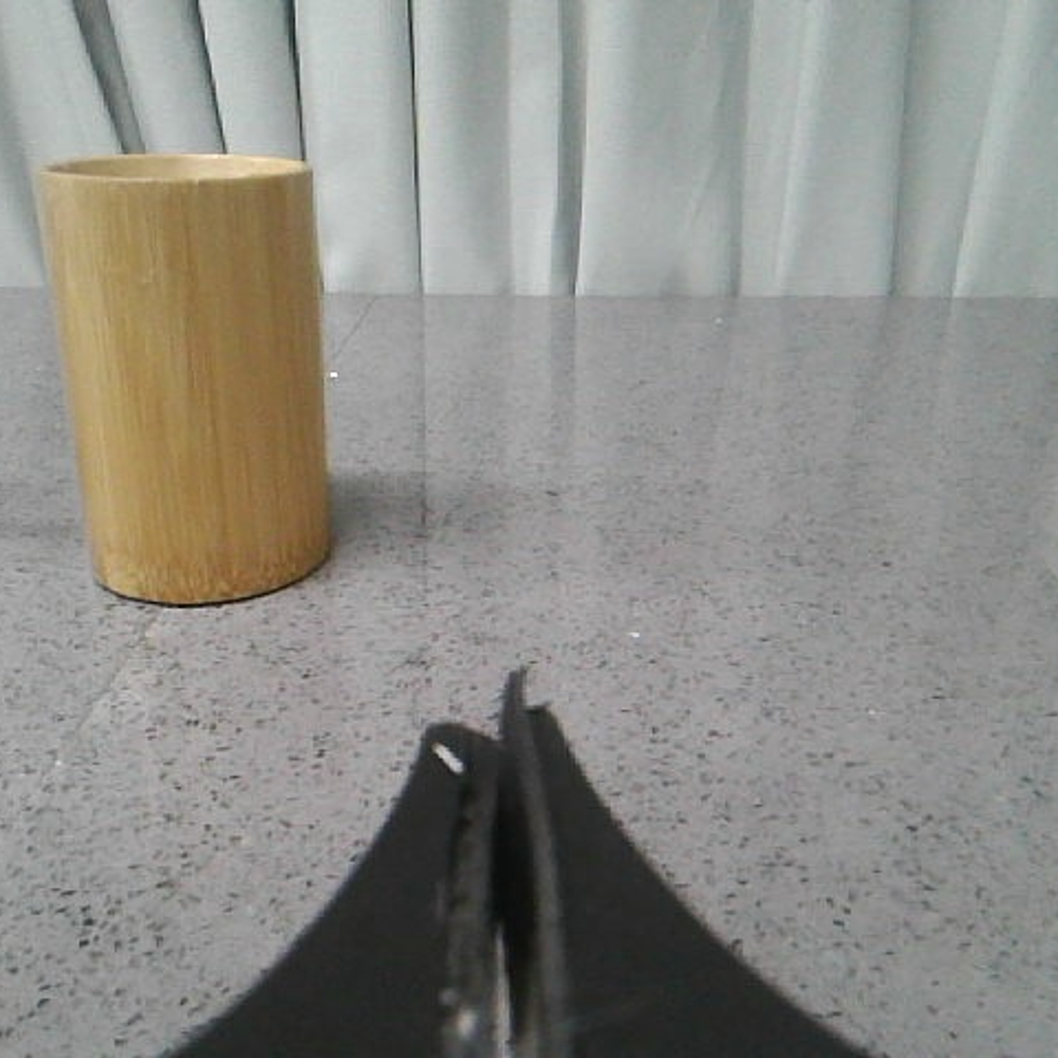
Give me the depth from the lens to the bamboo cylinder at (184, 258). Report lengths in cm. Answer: 30.4 centimeters or so.
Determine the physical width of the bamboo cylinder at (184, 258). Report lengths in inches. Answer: My estimate is 3.0 inches.
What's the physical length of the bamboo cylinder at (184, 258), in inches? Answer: 5.8 inches, roughly.
